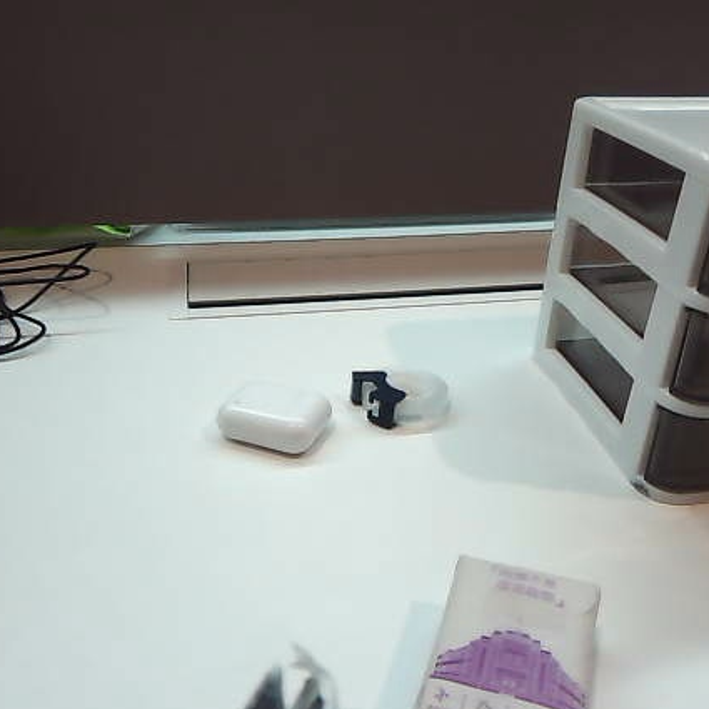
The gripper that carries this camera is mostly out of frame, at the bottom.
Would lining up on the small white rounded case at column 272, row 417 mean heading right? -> Nope
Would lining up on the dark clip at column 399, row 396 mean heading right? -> Yep
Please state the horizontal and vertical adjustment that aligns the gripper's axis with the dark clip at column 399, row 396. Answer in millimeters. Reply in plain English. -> In gripper coordinates, pointing the fingers straight at the dark clip at column 399, row 396 calls for a shift of 25mm right and 119mm down.
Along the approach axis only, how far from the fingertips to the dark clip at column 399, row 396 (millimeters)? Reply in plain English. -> The forward distance from the fingertips along the gripper's axis to the dark clip at column 399, row 396 is 302mm.
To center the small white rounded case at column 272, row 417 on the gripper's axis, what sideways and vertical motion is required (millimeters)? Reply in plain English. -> To line the gripper up with the small white rounded case at column 272, row 417 in its own frame, it should move 41mm left and 116mm down.
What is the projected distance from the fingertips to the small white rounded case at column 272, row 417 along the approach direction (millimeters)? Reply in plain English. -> Depth-wise, along the approach, the small white rounded case at column 272, row 417 lies in front of the fingers by 271mm.
